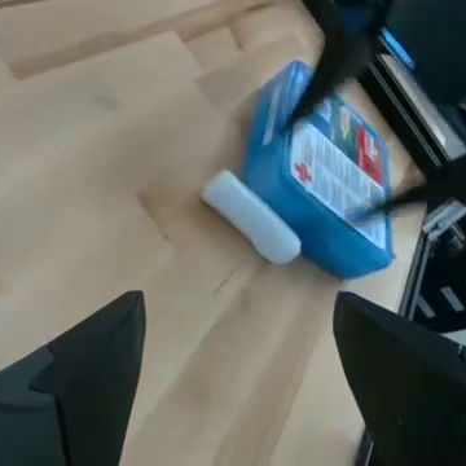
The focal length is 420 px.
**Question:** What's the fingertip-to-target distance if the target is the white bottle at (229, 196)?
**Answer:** Approx. 18.8 centimetres

